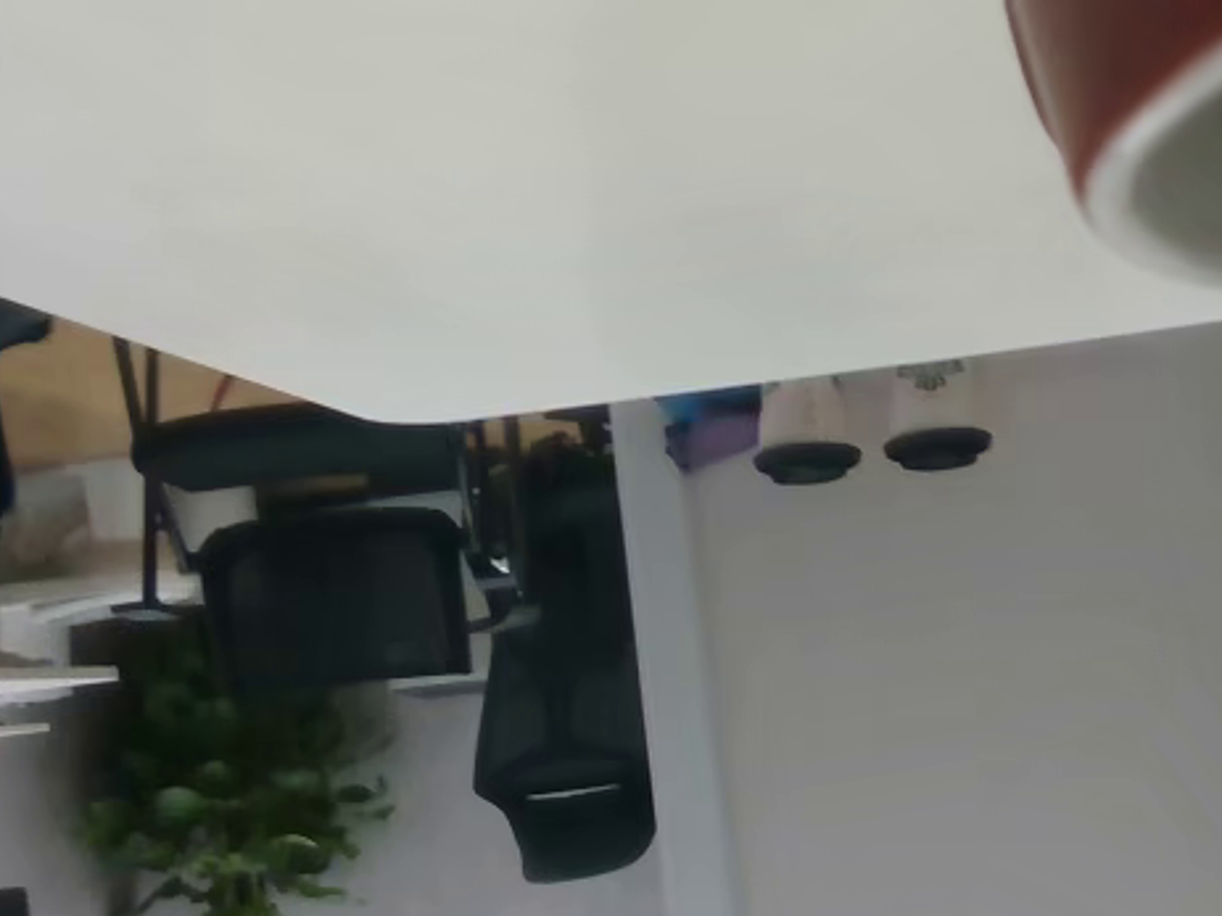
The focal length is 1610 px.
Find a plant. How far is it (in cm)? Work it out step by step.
Location: (228, 806)
Edge pixels: (101, 769), (356, 828)
Size in pixels = √((356 - 101)² + (828 - 769)²) = 262 px
Physical size ≈ 86.8 cm
Depth = focal length · physical size / size in pixels = 1610 · 86.8 / 262 = 533.4 cm
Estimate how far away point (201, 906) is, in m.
5.531
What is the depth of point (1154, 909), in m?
1.579
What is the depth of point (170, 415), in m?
3.167
